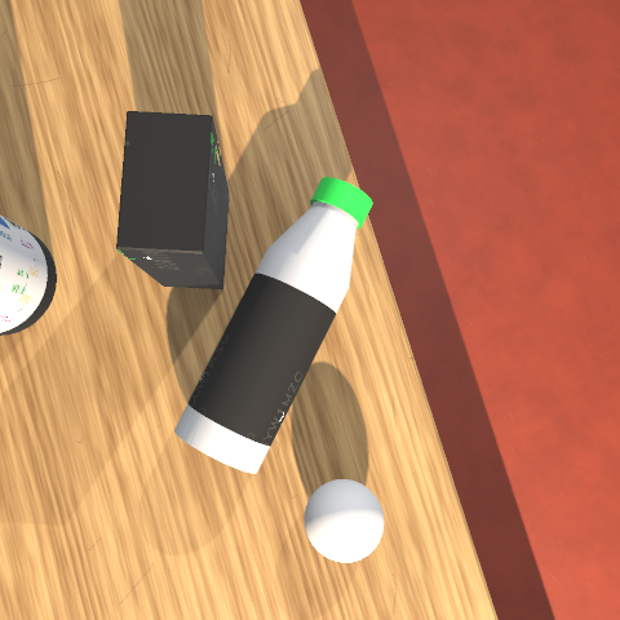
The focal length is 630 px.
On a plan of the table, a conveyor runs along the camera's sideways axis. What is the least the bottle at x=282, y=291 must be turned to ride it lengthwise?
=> about 63 deg
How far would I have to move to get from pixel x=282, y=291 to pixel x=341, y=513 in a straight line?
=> about 109 mm
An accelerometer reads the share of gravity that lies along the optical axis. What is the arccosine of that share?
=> about 7 deg
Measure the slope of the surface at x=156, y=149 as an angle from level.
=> about 0 deg
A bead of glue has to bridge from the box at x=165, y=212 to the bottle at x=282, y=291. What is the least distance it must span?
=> about 13 mm
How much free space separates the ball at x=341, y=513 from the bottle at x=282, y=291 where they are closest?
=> about 30 mm
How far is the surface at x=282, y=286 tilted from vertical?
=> about 72 deg
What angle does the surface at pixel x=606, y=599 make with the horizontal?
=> about 0 deg
